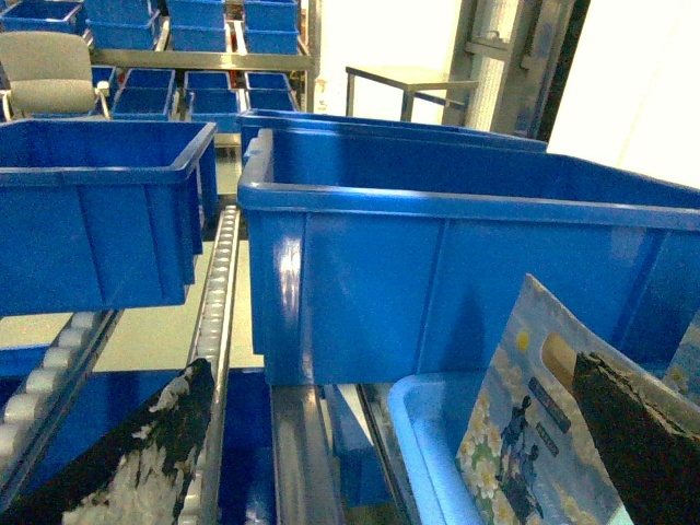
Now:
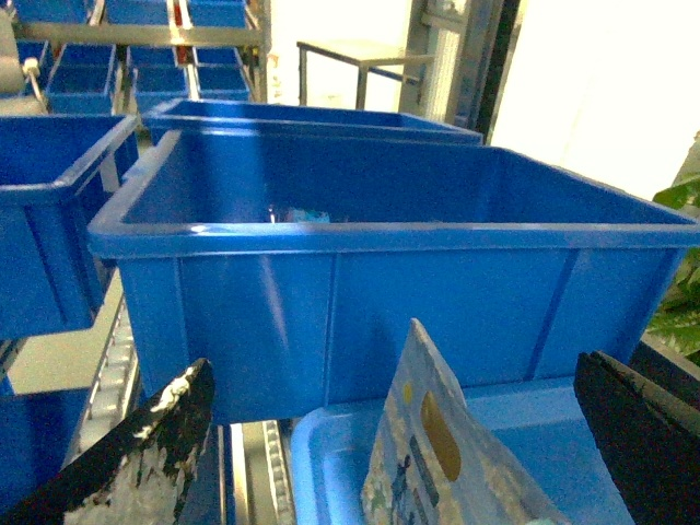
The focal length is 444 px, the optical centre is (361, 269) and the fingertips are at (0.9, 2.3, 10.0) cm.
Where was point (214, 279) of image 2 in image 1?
[336, 236]
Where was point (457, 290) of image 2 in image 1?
[551, 264]
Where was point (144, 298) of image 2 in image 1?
[273, 249]
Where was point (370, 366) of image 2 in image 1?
[462, 336]
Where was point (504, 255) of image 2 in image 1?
[598, 232]
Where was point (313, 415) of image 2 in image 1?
[405, 380]
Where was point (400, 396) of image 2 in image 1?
[513, 346]
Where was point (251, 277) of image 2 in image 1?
[368, 236]
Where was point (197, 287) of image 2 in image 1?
[321, 241]
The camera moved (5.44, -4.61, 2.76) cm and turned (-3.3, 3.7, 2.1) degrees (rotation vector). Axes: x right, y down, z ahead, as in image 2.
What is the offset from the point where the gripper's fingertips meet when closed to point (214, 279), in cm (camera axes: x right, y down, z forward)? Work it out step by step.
In image 1: (336, 236)
Lens distortion: small
Corrected for the turn = (336, 236) rotated by (3.3, -3.7, -2.1) degrees = (305, 211)
Disparity in x = 305 − 214 = 91 px
Pixels from centre = 305 − 361 = -56 px
Depth = (focal length × move right − pixels from centre × move ahead) ÷ disparity = (444 × 5.44 − (-56) × 2.76) ÷ 91 = (2415.36 − (-154.56)) ÷ 91 = 2569.92 ÷ 91 = 28.2 cm
Right of the camera = (x − centre x) × depth ÷ focal length = (214 − 361) × 28.2 ÷ 444 = -9.3 cm
Down from the camera = (y − centre y) × depth ÷ focal length = (279 − 269) × 28.2 ÷ 444 = 0.6 cm
Offset = (right, down, depth) − fingertips = (-9.3, 0.6, 28.2) − (0.9, 2.3, 10.0) = (-10.2, -1.7, 18.2) cm
Would closing now pinch that exact spot? no
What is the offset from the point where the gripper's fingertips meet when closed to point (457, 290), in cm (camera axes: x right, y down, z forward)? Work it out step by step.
In image 1: (551, 264)
Lens distortion: small
Corrected for the turn = (551, 264) rotated by (3.3, -3.7, -2.1) degrees = (518, 233)
Disparity in x = 518 − 457 = 61 px
Pixels from centre = 518 − 361 = 157 px
Depth = (focal length × move right − pixels from centre × move ahead) ÷ disparity = (444 × 5.44 − 157 × 2.76) ÷ 61 = (2415.36 − 433.32) ÷ 61 = 1982.04 ÷ 61 = 32.5 cm
Right of the camera = (x − centre x) × depth ÷ focal length = (457 − 361) × 32.5 ÷ 444 = 7.0 cm
Down from the camera = (y − centre y) × depth ÷ focal length = (290 − 269) × 32.5 ÷ 444 = 1.5 cm
Offset = (right, down, depth) − fingertips = (7.0, 1.5, 32.5) − (0.9, 2.3, 10.0) = (6.1, -0.8, 22.5) cm
Would closing now pinch that exact spot? no
